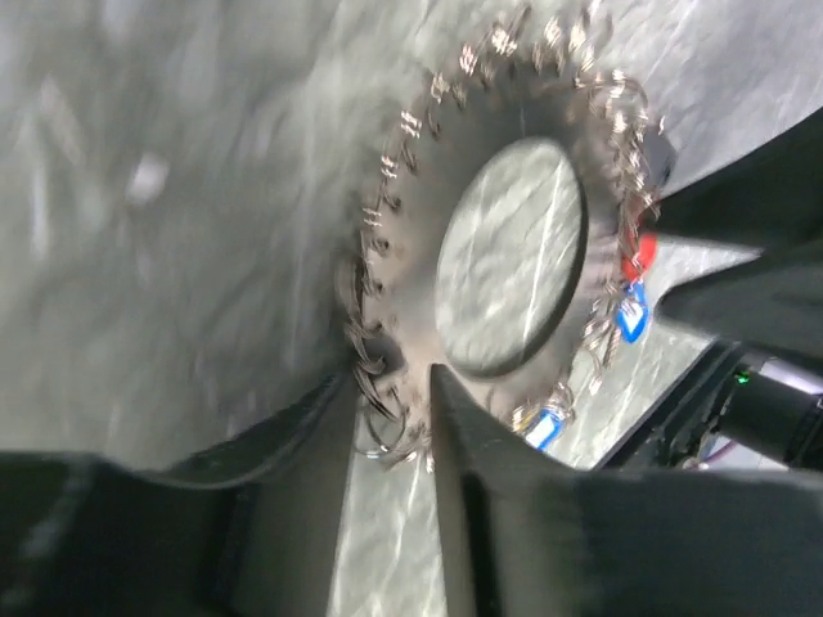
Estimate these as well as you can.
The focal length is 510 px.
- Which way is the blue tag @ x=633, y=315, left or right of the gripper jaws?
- It's right for the blue tag @ x=633, y=315.
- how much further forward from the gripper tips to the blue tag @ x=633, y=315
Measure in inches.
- 3.6 inches more.
